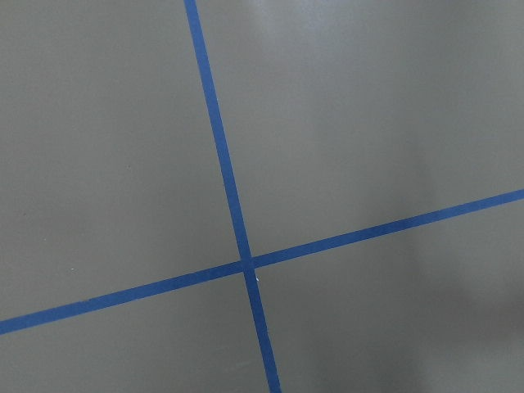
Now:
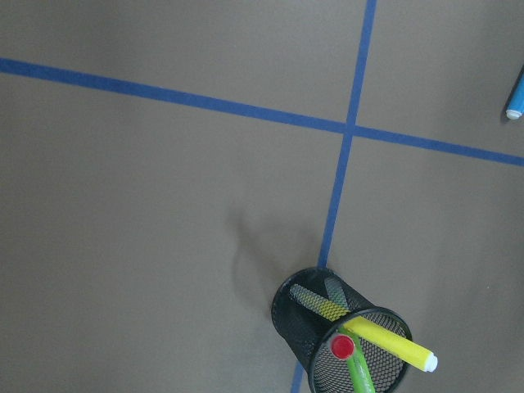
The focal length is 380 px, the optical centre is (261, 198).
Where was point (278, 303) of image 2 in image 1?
out of view
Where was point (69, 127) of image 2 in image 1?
[416, 260]
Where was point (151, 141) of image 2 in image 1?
[467, 247]
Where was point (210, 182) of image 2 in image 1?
[513, 260]
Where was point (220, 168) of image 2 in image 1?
[516, 246]
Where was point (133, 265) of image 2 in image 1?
[488, 348]
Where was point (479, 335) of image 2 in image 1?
out of view
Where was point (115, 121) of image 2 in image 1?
[441, 243]
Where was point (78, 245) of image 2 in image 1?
[448, 347]
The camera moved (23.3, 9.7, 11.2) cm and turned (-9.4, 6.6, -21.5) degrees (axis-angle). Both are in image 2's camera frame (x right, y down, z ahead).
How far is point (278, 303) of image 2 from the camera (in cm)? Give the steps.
Match in image 1: out of view, so can't triangulate
Depth by eye: about 36.1 cm
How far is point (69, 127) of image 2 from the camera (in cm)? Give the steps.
Match in image 1: (416, 260)
Lens distortion: small
Without the rotation = (416, 260) rotated by (9.4, -6.6, 21.5) degrees = (345, 239)
Disparity in x = 345 - 69 = 276 px
Pixels from centre = 345 - 261 = 84 px
Depth = (focal length * move right - pixels from centre * move ahead) / disparity = (380 * 23.3 - 84 * 11.2) / 276 = (8854 - 940.8) / 276 = 7913.2 / 276 = 28.7 cm
